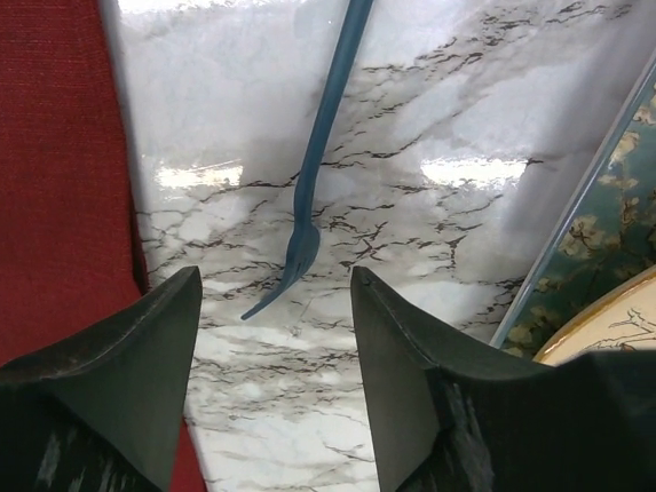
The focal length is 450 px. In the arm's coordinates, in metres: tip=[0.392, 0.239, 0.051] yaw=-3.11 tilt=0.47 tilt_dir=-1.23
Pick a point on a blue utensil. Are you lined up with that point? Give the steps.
Blue utensil: pixel (303, 245)
Spot straight below the gripper: (289, 235)
Gap right in the picture ≈ 0.005 m
Gap up in the picture ≈ -0.003 m
Picture right, in the arm's axes = (cos(yaw), sin(yaw)) = (cos(-3.11), sin(-3.11)) = (-1.000, -0.032)
Picture up, in the arm's axes = (-sin(yaw), cos(yaw)) = (0.032, -1.000)
Move = gap right × picture right + gap up × picture up = 0.005 × (-1.000, -0.032) + (-0.003) × (0.032, -1.000) = (-0.005, 0.003) m
Target = tip + move = (0.392, 0.239) + (-0.005, 0.003) = (0.387, 0.242) m
Distance to move = √((-0.005)² + 0.003²) = 0.006 m
Lined up (within 0.02 m)? 0.006 < 0.02, so yes
